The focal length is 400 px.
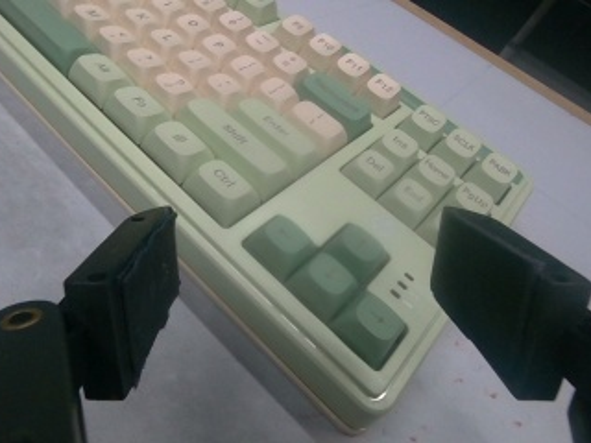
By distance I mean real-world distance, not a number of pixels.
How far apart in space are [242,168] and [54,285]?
0.073 m

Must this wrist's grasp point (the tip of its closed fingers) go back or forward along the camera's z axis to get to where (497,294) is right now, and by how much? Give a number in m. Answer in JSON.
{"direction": "back", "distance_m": 0.029}

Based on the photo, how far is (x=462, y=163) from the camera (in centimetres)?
18.1

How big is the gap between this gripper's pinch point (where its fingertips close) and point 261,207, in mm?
35

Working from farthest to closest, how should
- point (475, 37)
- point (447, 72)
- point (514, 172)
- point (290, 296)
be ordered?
point (475, 37), point (447, 72), point (514, 172), point (290, 296)

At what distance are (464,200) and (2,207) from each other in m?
0.172

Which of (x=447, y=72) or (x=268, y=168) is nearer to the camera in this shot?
(x=268, y=168)

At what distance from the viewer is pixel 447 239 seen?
95mm

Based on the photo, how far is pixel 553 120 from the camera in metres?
0.332

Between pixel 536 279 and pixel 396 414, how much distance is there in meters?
0.083

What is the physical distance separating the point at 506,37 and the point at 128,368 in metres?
1.701

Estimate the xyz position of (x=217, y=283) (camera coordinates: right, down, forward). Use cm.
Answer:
(-2.6, 2.0, 13.0)

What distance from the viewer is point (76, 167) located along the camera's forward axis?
0.152m

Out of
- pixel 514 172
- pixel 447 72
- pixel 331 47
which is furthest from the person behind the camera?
pixel 447 72

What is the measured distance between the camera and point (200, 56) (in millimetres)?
174

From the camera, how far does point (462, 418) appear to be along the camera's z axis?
5.61 inches

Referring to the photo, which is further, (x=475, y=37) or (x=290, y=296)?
(x=475, y=37)

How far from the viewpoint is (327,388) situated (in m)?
0.118

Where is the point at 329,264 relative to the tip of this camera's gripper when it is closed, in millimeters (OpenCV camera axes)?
(9, 10, 16)

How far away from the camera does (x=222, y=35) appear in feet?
0.613

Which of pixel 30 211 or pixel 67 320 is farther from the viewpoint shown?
pixel 30 211

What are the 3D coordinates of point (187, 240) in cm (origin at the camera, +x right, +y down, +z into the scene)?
(-3.6, 0.6, 13.1)

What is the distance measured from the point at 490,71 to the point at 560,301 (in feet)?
1.133

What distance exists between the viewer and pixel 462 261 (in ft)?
0.298

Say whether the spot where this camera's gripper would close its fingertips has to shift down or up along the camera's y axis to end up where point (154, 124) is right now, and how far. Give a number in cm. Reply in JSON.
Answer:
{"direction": "up", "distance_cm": 4.0}

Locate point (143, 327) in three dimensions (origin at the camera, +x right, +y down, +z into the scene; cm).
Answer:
(-2.9, 2.0, 7.4)
